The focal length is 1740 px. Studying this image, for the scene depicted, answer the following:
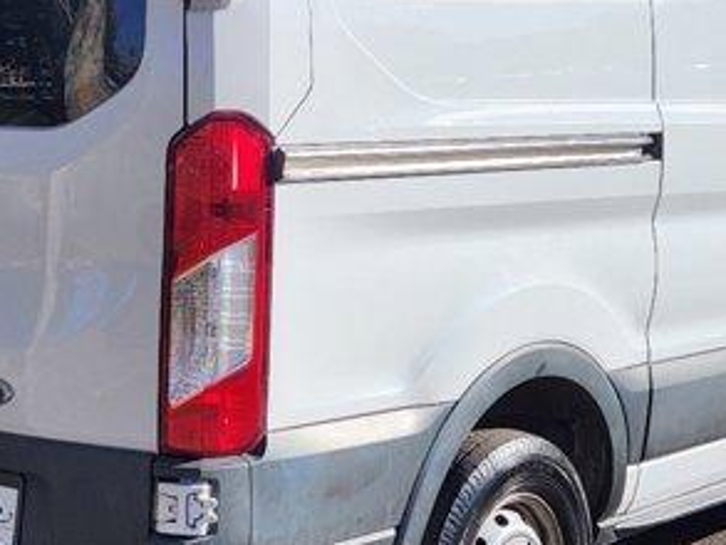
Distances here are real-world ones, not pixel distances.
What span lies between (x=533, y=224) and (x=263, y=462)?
1.01 meters

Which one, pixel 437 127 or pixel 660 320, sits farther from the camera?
pixel 660 320

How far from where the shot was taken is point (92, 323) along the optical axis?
3.45 meters

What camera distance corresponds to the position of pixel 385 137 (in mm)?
3649

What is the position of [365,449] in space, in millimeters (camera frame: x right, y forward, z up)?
(5, 3656, -373)

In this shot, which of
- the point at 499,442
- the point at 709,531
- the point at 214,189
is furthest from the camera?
the point at 709,531

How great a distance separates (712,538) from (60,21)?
343 centimetres

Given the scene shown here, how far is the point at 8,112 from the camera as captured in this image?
3567mm

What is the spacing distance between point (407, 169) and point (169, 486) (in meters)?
0.86

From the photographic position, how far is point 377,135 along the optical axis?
363 centimetres

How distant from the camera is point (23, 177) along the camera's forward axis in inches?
138

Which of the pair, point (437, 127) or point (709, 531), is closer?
point (437, 127)

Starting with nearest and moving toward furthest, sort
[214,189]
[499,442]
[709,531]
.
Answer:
[214,189] → [499,442] → [709,531]

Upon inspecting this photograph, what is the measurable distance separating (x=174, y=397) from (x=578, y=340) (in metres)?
1.24

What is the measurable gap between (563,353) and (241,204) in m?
1.15

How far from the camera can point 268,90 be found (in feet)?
11.2

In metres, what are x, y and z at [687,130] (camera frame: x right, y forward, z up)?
(0.84, 4.58, 0.37)

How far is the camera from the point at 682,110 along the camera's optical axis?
15.0 feet

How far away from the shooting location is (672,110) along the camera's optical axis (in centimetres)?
454

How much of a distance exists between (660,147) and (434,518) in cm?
119

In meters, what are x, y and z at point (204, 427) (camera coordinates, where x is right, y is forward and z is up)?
(-0.31, 3.39, -0.30)

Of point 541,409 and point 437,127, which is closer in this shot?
point 437,127

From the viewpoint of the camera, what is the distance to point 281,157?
341 centimetres
